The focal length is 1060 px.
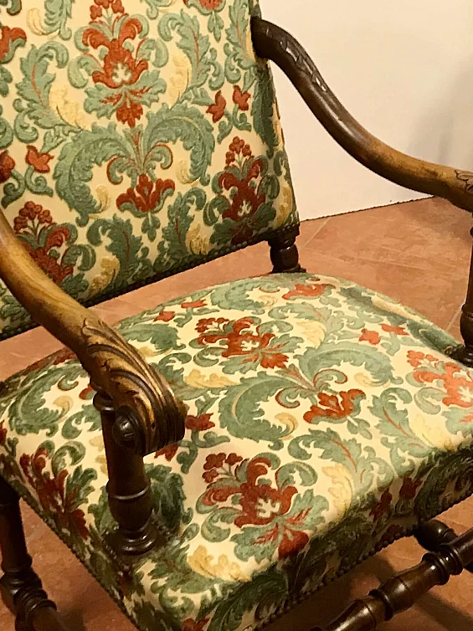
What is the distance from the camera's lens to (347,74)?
8.72 ft

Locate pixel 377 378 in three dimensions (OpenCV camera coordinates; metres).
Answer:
(0.17, 0.08, 1.25)

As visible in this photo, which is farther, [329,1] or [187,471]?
[329,1]

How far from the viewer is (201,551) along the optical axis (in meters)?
1.07

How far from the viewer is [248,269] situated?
2.61m

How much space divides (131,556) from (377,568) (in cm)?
74

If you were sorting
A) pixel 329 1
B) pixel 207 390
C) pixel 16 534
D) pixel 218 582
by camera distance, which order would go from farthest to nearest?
pixel 329 1, pixel 16 534, pixel 207 390, pixel 218 582

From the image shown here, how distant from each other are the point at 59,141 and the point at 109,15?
17cm

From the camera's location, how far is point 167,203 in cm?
140

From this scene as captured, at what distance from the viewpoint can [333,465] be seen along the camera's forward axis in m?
1.14

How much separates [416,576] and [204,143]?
62 cm

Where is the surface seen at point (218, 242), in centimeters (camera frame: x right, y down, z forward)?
(-2, -10, 148)

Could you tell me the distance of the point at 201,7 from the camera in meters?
1.39

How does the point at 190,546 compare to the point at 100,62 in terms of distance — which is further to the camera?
the point at 100,62

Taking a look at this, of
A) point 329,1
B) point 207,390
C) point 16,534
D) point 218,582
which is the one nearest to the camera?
point 218,582

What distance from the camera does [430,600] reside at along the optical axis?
5.42ft

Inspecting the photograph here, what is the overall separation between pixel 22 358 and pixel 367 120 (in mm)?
1080

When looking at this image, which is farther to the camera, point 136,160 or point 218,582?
point 136,160

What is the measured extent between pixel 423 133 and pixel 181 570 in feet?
6.52

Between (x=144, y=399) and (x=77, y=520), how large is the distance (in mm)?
279

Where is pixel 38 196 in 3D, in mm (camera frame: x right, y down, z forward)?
(-232, -142, 1283)

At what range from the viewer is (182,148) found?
4.56 ft

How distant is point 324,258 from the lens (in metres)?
2.62
